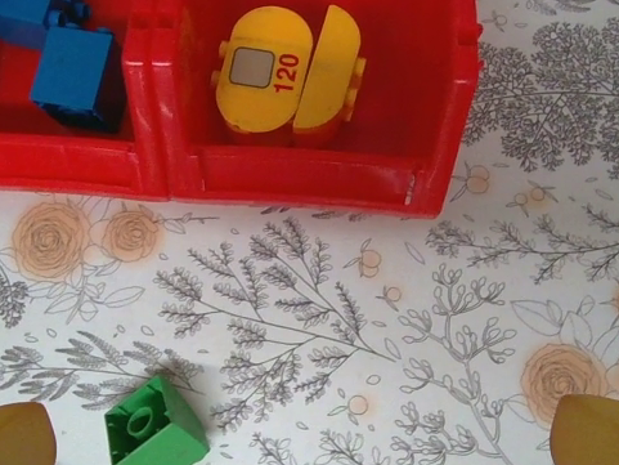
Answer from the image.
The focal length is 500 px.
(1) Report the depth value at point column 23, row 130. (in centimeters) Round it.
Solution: Its depth is about 26 cm.
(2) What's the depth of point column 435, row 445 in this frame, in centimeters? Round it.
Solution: I'd estimate 23 cm.
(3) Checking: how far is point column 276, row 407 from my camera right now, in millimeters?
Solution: Depth: 236 mm.
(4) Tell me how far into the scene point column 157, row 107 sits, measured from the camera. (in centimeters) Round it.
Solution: 20 cm from the camera.
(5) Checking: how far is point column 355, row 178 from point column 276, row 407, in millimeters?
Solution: Roughly 113 mm.
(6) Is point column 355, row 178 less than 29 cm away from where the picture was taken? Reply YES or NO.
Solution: YES
